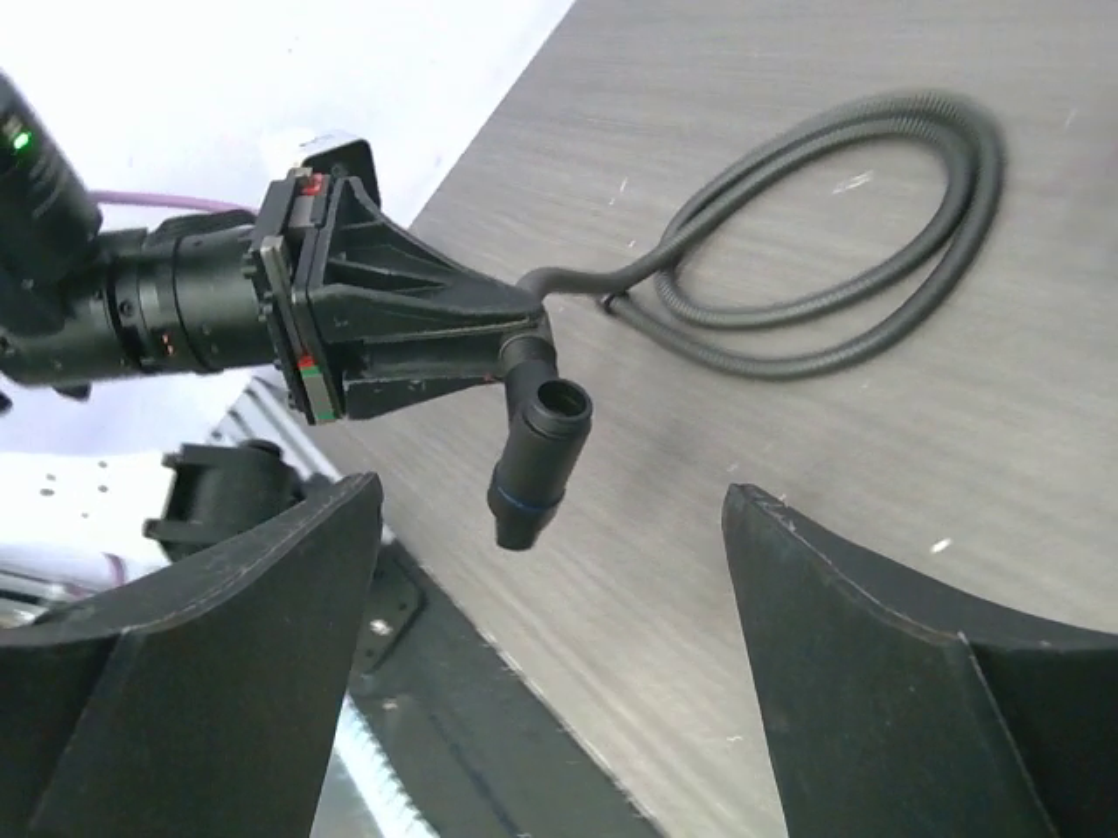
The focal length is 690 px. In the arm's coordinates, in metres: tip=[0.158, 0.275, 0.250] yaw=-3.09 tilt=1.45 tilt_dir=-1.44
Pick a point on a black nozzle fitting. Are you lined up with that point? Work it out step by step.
Black nozzle fitting: at (549, 405)
Going straight down, the gripper lands at: (845, 678)
Gap right in the image ≈ -0.025 m
Gap up in the image ≈ 0.051 m
Image right, in the arm's axes = (cos(yaw), sin(yaw)) = (cos(-3.09), sin(-3.09)) = (-0.999, -0.052)
Image up, in the arm's axes = (-sin(yaw), cos(yaw)) = (0.052, -0.999)
Move = gap right × image right + gap up × image up = -0.025 × (-0.999, -0.052) + 0.051 × (0.052, -0.999) = (0.028, -0.050) m
New position = tip + move = (0.158, 0.275) + (0.028, -0.050) = (0.186, 0.225) m
Length of the move = √(0.028² + (-0.050)²) = 0.057 m
Lined up (within 0.02 m)? 0.057 ≥ 0.02, so no
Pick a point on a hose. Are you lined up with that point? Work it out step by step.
Hose: at (945, 123)
Going straight down, the gripper lands at: (845, 678)
Gap right in the image ≈ 0.124 m
Gap up in the image ≈ 0.296 m
Image right, in the arm's axes = (cos(yaw), sin(yaw)) = (cos(-3.09), sin(-3.09)) = (-0.999, -0.052)
Image up, in the arm's axes = (-sin(yaw), cos(yaw)) = (0.052, -0.999)
Move = gap right × image right + gap up × image up = 0.124 × (-0.999, -0.052) + 0.296 × (0.052, -0.999) = (-0.108, -0.302) m
New position = tip + move = (0.158, 0.275) + (-0.108, -0.302) = (0.050, -0.027) m
Length of the move = √((-0.108)² + (-0.302)²) = 0.321 m
Lined up (within 0.02 m)? 0.321 ≥ 0.02, so no
